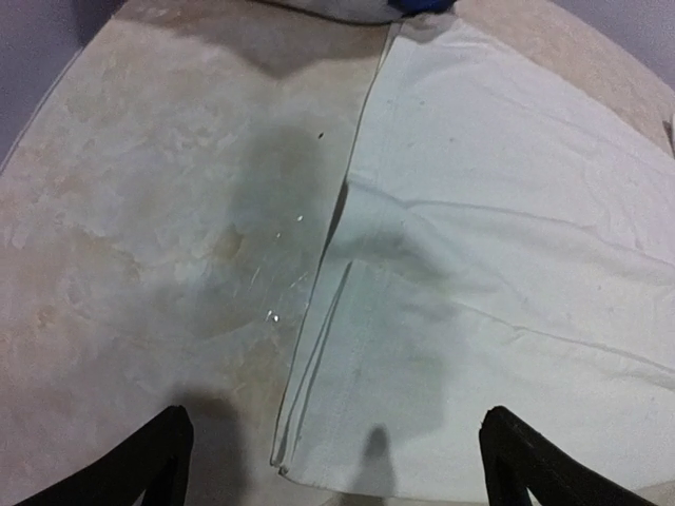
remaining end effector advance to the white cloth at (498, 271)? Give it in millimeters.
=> 114 mm.
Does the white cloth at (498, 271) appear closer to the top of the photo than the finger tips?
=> Yes.
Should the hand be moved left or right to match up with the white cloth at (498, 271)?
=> Right.
